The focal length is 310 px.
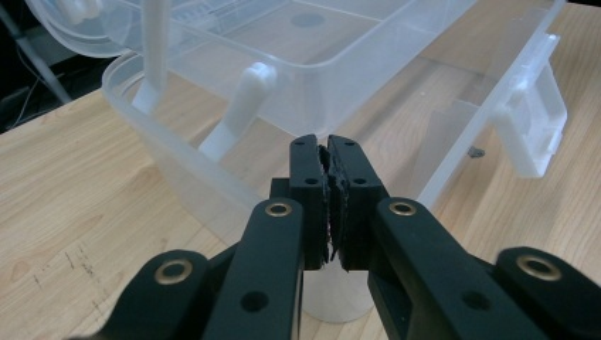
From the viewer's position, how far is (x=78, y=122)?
0.321 m

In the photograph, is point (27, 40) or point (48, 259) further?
point (27, 40)

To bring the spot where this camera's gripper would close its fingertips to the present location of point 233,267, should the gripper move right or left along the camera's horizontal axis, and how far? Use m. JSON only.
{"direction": "left", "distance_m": 0.023}

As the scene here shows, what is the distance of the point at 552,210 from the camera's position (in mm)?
214

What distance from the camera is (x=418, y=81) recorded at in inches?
13.00

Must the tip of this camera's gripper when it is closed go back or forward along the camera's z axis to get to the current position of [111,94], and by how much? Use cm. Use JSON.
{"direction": "forward", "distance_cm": 6.1}

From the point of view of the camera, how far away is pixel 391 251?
0.067 metres

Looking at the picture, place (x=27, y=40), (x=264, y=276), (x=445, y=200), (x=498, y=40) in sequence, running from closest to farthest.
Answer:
(x=264, y=276) → (x=445, y=200) → (x=498, y=40) → (x=27, y=40)

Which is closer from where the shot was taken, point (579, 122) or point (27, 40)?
point (579, 122)

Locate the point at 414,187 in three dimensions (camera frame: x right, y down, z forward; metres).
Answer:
(0.087, 0.013, 0.235)

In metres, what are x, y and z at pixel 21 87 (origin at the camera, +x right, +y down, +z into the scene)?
(-1.417, -0.423, 1.553)

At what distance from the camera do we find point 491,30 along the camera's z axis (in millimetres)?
402

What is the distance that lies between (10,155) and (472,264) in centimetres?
39.0

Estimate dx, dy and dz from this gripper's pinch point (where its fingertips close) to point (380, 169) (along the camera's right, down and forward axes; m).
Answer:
(0.055, -0.003, 0.137)

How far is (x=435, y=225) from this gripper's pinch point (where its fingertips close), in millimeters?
49

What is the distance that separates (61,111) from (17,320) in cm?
23.7

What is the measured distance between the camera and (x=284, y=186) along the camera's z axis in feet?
0.326

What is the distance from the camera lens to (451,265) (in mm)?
57

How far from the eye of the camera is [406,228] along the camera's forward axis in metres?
0.068

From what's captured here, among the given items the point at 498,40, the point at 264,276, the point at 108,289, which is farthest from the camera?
the point at 498,40

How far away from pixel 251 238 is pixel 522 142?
6.59 inches

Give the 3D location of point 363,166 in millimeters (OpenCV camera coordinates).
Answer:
(19, -1, 93)

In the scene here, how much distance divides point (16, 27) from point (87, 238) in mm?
1413

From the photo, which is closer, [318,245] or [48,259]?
[318,245]

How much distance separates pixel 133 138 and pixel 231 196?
22.8cm

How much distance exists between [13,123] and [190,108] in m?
1.619

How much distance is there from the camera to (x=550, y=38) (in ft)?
0.580
